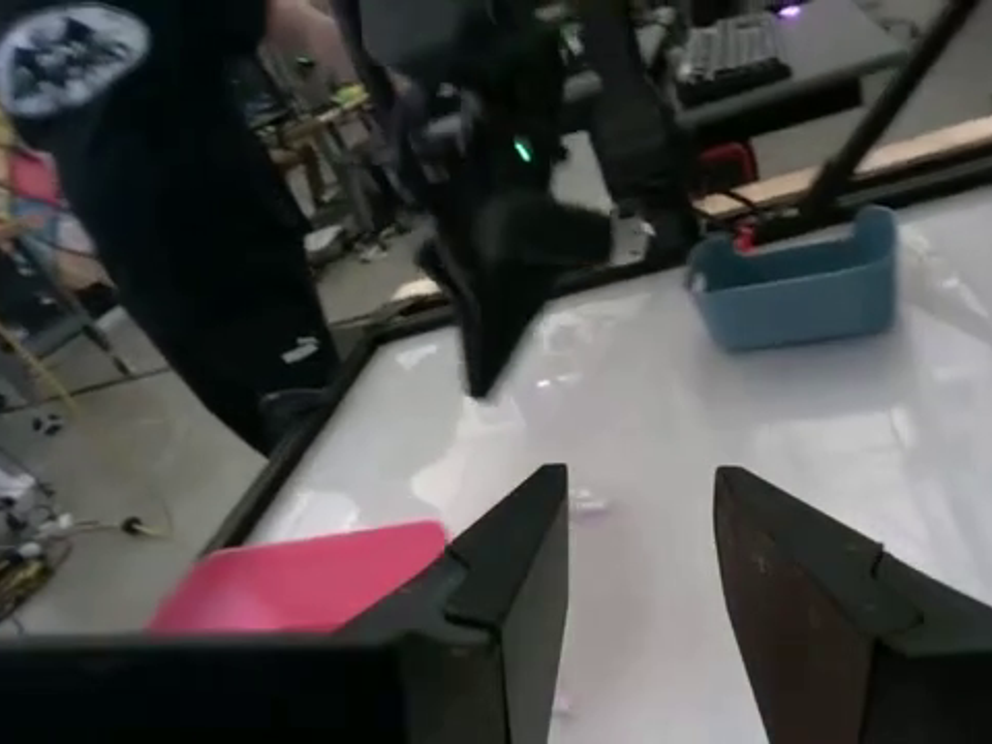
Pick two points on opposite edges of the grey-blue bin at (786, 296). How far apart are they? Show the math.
Actual span ~ 13.8 cm
Opposite edges: (692, 296), (895, 267)
Span in pixels = sqrt((895 - 692)**2 + (296 - 267)**2) = 205 px
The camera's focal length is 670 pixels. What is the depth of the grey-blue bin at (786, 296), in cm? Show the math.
Depth = focal length * actual span / span in pixels = 670 * 13.8 / 205 = 45.1 cm
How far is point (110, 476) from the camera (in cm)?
287.2
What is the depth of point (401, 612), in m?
0.061
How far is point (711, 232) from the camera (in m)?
0.695
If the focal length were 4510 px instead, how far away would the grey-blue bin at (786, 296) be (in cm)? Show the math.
Depth = focal length * actual span / span in pixels = 4510 * 13.8 / 205 = 303.6 cm
